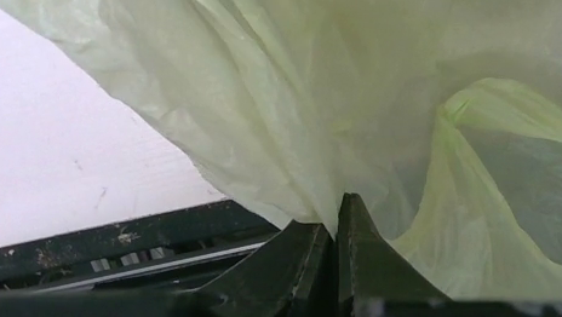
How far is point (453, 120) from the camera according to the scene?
9.62 inches

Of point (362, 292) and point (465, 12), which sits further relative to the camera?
point (465, 12)

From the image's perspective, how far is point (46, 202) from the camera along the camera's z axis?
0.290m

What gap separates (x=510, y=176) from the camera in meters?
0.251

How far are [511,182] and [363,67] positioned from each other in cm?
9.6

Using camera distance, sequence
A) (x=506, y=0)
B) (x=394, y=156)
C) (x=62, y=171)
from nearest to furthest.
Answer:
(x=506, y=0)
(x=394, y=156)
(x=62, y=171)

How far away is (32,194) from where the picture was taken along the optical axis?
289 millimetres

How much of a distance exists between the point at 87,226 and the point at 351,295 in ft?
0.798

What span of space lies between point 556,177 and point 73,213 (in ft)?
0.818

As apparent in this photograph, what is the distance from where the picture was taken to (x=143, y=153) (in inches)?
10.79

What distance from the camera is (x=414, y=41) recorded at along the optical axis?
0.232 meters

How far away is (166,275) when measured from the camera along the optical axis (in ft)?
0.991

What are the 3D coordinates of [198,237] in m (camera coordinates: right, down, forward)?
(-0.043, 0.042, 0.292)

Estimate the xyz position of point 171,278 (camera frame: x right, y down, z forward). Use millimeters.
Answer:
(-59, 66, 303)

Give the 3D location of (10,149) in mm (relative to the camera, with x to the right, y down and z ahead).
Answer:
(-133, -5, 280)

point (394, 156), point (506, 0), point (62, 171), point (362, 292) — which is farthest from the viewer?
point (62, 171)

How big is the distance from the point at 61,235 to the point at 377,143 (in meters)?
0.176

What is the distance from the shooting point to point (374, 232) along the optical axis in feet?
0.358

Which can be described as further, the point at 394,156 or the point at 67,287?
the point at 67,287

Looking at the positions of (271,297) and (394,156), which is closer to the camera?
(271,297)

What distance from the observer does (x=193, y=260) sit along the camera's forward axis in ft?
0.977

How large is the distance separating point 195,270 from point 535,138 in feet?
0.634

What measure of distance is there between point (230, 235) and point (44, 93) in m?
0.114
